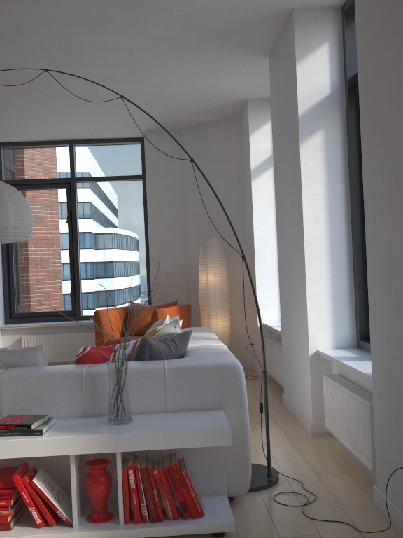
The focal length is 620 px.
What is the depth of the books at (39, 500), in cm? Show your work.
Edge pixels: (27, 471), (53, 526)
Actual span ≈ 27.8 cm
Span in pixels = √((53 − 27)² + (526 − 471)²) = 61 px
Depth = focal length × actual span / span in pixels = 620 × 27.8 / 61 = 282.6 cm
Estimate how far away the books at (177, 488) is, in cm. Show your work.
Edge pixels: (163, 456), (187, 519)
Actual span ≈ 30.9 cm
Span in pixels = √((187 − 163)² + (519 − 456)²) = 67 px
Depth = focal length × actual span / span in pixels = 620 × 30.9 / 67 = 285.9 cm
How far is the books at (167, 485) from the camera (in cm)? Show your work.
Edge pixels: (159, 459), (176, 520)
Actual span ≈ 29.4 cm
Span in pixels = √((176 − 159)² + (520 − 459)²) = 63 px
Depth = focal length × actual span / span in pixels = 620 × 29.4 / 63 = 289.3 cm
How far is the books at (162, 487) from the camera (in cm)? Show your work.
Edge pixels: (154, 461), (171, 520)
Actual span ≈ 28.2 cm
Span in pixels = √((171 − 154)² + (520 − 461)²) = 61 px
Depth = focal length × actual span / span in pixels = 620 × 28.2 / 61 = 286.6 cm
